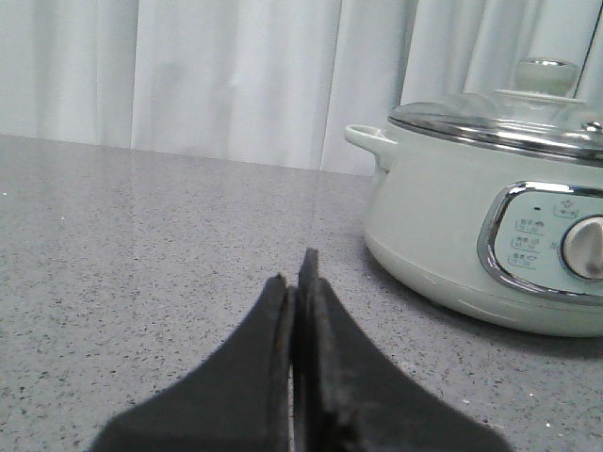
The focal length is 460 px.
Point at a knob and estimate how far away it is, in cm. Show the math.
Position in the image: (582, 242)
Opposite edges: (582, 219), (582, 277)
Apparent size = 277 − 219 = 58 px
Actual size ≈ 3.6 cm
Distance = focal length × actual size / apparent size = 460 × 3.6 / 58 = 28.6 cm
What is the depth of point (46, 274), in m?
0.34
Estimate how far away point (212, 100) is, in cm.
75.1
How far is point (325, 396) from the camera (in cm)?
6.9
